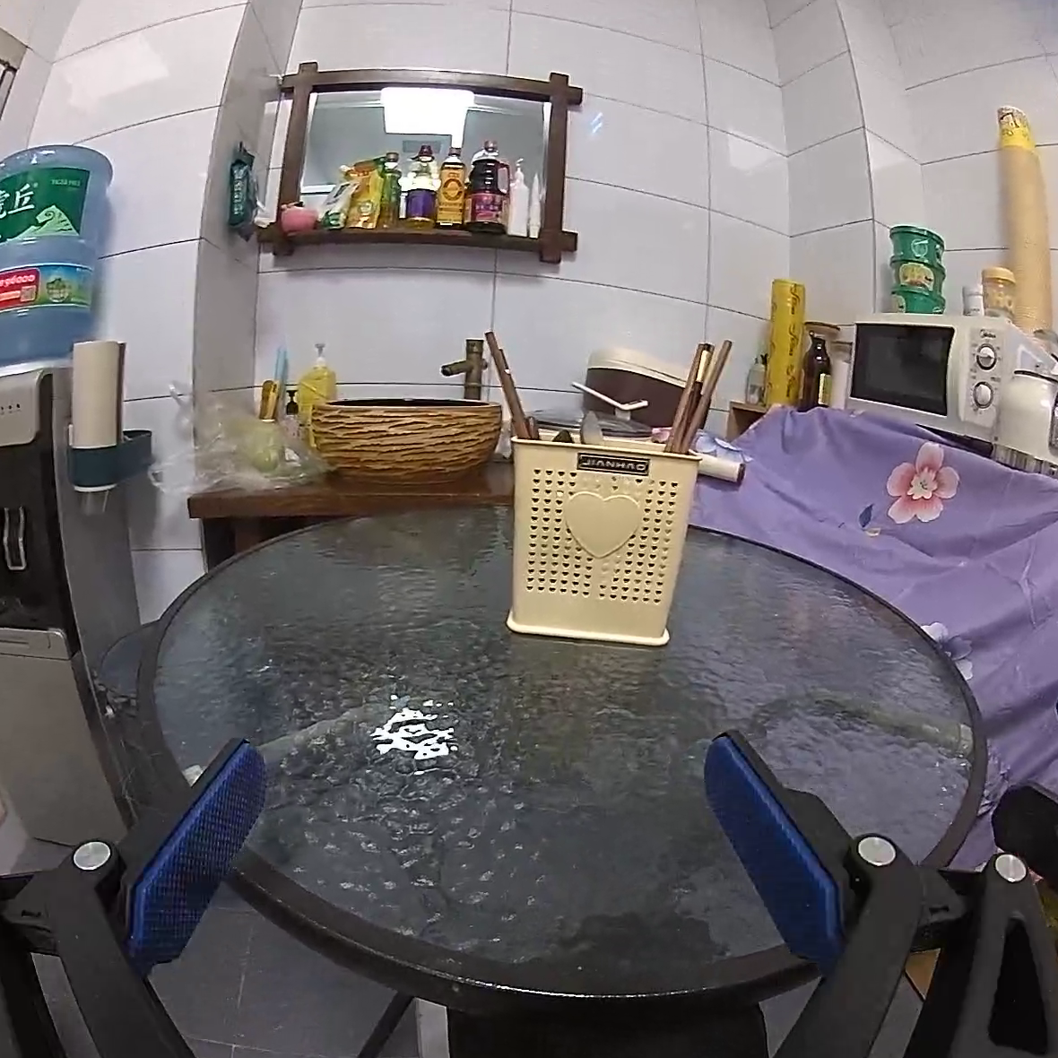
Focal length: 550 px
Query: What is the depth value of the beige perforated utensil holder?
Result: 0.401 metres.
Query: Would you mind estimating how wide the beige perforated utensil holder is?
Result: 0.129 metres.
